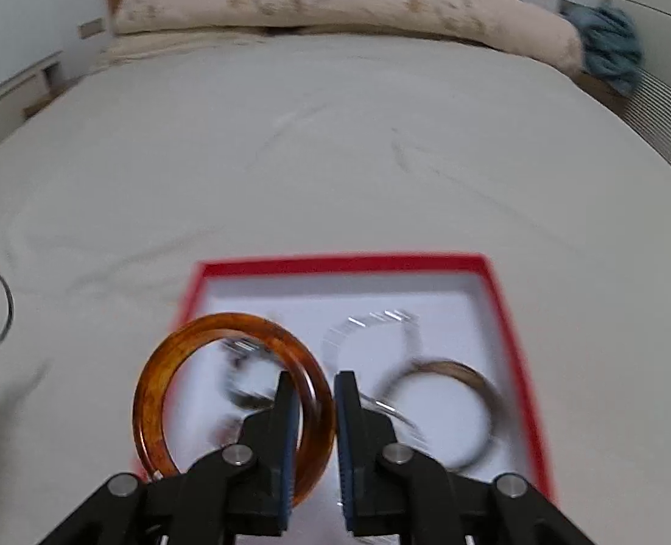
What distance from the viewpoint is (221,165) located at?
428 millimetres

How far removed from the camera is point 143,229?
1.140ft

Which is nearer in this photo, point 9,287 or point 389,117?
point 9,287

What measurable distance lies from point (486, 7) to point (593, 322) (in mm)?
1084

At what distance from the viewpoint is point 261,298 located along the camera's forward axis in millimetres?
272

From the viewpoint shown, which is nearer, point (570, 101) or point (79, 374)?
point (79, 374)

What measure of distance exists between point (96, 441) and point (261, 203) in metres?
0.265

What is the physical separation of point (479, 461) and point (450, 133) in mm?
428

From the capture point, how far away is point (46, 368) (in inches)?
9.09

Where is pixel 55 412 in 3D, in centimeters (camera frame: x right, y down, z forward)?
(-20.6, 10.2, 20.5)

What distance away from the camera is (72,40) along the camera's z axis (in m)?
1.342

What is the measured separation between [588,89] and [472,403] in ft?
4.943

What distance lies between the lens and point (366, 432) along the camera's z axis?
0.281 ft

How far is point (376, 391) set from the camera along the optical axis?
221 millimetres

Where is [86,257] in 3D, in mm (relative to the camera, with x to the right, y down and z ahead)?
(-252, -17, 320)

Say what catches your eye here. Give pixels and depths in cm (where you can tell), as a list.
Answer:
- box (506, 324): 21.5 cm
- bed (262, 166): 42.0 cm
- dark bangle (479, 388)
- amber bangle (176, 362)
- blue cloth (609, 38)

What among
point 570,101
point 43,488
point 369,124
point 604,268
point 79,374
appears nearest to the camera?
point 43,488

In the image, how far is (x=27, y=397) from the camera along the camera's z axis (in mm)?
210
